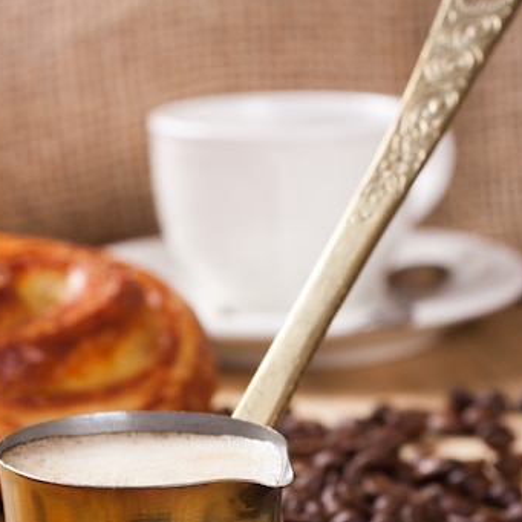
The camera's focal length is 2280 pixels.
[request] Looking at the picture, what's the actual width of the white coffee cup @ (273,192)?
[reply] Maybe 0.090 m.
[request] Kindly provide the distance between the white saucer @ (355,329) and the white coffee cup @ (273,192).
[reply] Estimated: 0.047 m.
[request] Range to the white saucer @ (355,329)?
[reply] The white saucer @ (355,329) sits about 0.672 m away.
